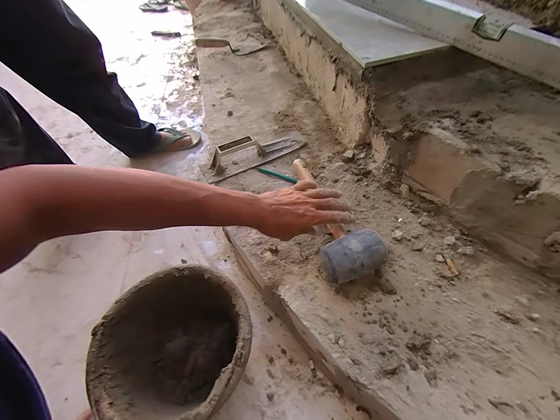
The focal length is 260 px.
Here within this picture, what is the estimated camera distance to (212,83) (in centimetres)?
89.5

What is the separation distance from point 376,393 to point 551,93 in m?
0.592

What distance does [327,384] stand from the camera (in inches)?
19.40

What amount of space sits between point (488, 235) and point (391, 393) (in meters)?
0.312

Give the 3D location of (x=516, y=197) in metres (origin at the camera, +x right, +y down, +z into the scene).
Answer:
(0.348, -0.018, 0.379)

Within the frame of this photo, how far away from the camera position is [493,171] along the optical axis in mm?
383

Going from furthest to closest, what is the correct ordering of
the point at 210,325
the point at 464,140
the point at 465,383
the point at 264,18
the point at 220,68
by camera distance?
the point at 264,18
the point at 220,68
the point at 210,325
the point at 464,140
the point at 465,383

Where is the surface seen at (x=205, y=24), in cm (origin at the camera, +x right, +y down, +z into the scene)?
(-35.3, -87.9, 121.8)

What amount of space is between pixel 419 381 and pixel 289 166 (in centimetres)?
48.0

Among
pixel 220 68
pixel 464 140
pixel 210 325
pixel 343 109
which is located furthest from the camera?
pixel 220 68

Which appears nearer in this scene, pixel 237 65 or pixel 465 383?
pixel 465 383

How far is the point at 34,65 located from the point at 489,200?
94.8 cm

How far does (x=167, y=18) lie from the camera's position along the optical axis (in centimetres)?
197.3

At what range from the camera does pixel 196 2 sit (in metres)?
1.648

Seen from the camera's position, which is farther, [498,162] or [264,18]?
[264,18]

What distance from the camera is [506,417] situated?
1.061 feet

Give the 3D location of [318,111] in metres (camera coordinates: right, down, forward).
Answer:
(0.111, -0.286, 0.747)

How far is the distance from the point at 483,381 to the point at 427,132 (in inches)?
14.78

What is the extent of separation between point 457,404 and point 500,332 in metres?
0.128

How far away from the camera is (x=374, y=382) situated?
0.360 meters

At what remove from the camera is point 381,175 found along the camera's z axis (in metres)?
0.571

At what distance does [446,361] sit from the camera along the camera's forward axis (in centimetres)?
36.7

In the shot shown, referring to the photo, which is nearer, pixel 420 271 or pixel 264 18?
pixel 420 271
